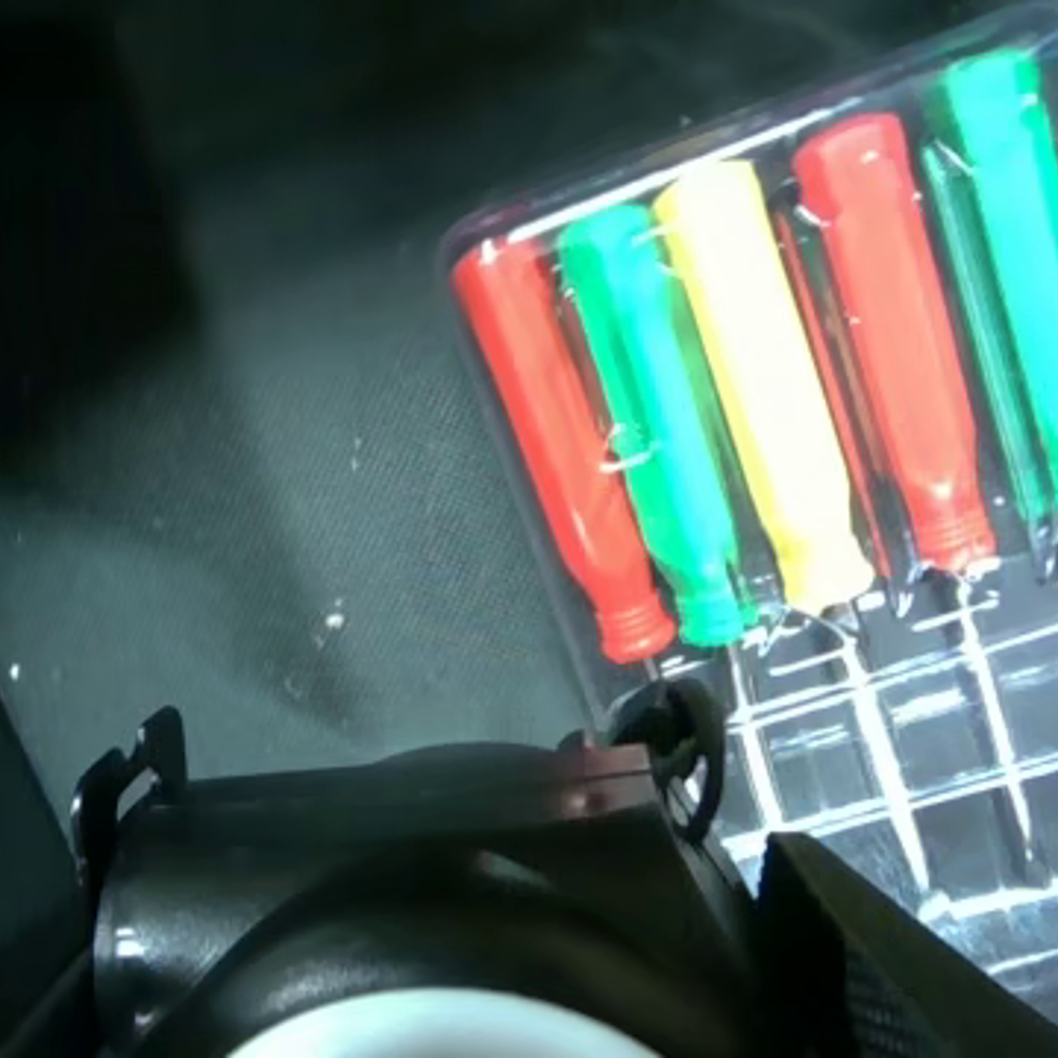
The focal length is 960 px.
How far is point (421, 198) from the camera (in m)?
0.121
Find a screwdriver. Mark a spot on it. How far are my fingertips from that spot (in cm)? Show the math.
Where the fingertips would meet: at (479, 876), depth ≈ 9.5 cm
Screwdriver: at (501, 277), depth ≈ 11.4 cm
Forward = object depth − fingertip depth = 11.4 − 9.5 = 1.9 cm
Right of the fingertips ≈ 0.3 cm
Down from the fingertips ≈ -6.4 cm
Total distance = √(forward² + right² + down²) = √(1.9² + 0.3² + (-6.4)²) = 6.7 cm
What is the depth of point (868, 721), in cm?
12.4
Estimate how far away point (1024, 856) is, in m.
0.128
